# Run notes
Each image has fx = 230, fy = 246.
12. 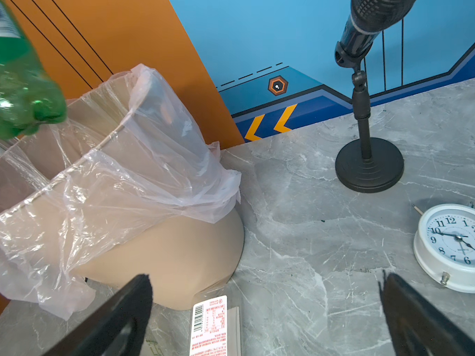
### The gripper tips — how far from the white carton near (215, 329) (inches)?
10.7

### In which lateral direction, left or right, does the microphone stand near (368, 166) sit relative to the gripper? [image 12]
right

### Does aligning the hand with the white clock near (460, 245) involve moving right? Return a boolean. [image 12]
True

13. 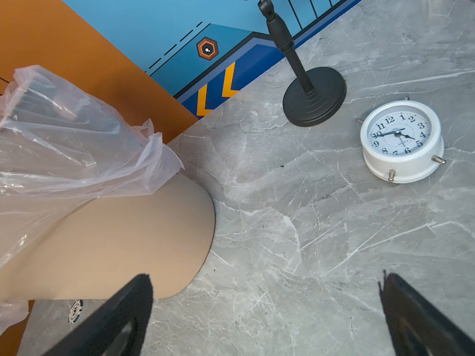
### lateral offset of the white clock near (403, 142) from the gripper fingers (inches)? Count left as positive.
-6.3

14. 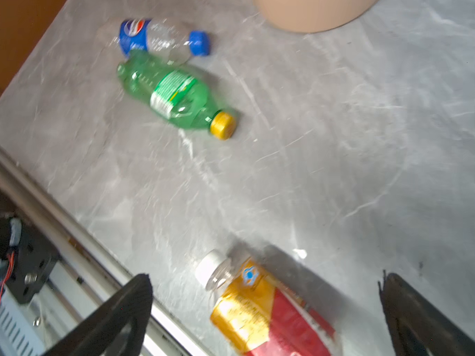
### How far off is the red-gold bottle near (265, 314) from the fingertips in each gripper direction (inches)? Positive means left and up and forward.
(-0.1, -3.8, +1.8)

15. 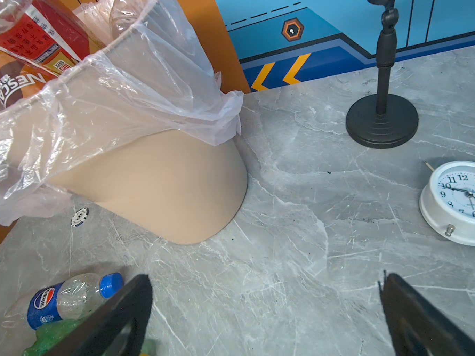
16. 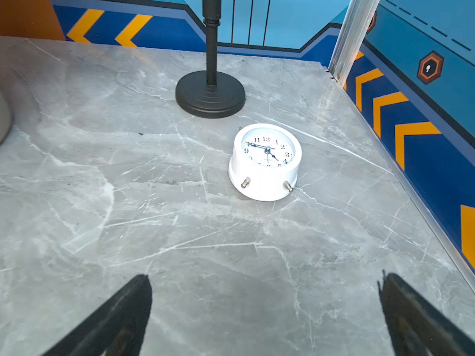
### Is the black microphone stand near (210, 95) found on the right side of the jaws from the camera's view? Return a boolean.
False

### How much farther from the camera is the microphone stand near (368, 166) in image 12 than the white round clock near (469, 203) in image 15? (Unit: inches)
5.5

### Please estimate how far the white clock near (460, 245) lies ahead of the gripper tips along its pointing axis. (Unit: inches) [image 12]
5.2

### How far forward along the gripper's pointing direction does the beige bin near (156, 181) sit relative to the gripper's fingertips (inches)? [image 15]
6.3

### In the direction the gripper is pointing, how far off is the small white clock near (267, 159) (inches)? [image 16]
7.0

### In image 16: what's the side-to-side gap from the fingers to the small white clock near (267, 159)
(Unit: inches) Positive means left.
-0.2

